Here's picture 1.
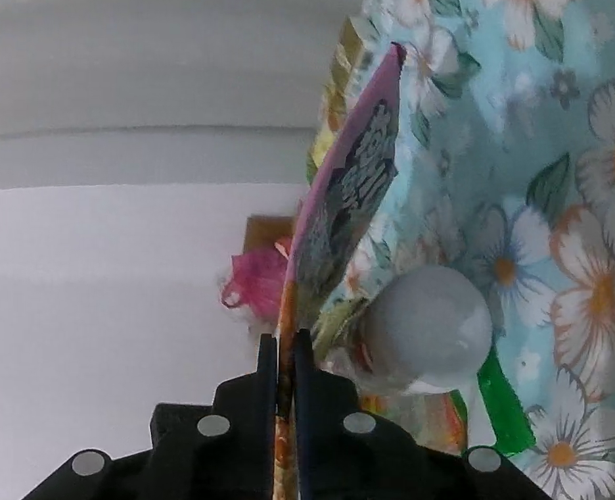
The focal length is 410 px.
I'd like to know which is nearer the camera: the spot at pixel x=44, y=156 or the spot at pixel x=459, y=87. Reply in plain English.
The spot at pixel x=459, y=87 is the nearer one.
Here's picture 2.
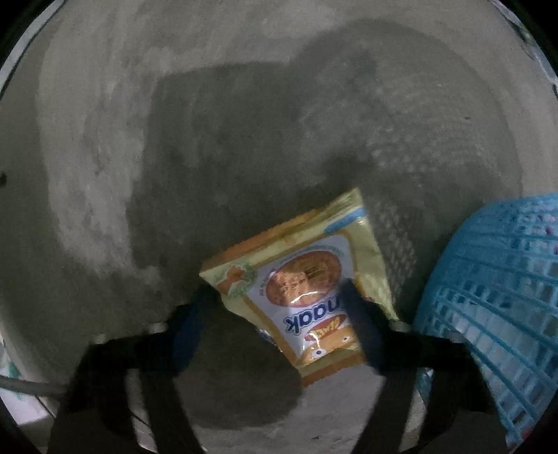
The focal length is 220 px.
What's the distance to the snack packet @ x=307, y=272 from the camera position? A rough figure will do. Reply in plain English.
Estimated at 10 centimeters.
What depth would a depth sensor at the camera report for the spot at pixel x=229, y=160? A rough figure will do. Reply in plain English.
11 centimeters, roughly.
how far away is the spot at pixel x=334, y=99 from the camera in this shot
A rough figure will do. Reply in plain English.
That's 10 centimeters.
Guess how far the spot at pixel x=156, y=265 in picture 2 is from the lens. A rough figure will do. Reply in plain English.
I'd estimate 11 centimeters.
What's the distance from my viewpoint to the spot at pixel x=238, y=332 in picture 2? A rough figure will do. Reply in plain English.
About 12 centimeters from the camera.
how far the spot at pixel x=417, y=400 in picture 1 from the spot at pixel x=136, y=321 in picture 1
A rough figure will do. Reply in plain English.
About 136 centimeters.
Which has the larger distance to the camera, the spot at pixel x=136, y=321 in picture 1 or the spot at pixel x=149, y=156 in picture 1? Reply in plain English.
The spot at pixel x=136, y=321 in picture 1, it's more distant.
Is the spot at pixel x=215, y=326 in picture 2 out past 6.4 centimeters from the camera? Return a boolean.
true
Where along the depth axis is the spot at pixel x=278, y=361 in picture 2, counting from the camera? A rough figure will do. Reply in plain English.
About 12 centimeters.
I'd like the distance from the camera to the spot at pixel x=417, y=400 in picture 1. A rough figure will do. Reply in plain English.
About 27 centimeters.
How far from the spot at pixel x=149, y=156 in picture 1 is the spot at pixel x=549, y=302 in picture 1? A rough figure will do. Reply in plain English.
approx 127 centimeters
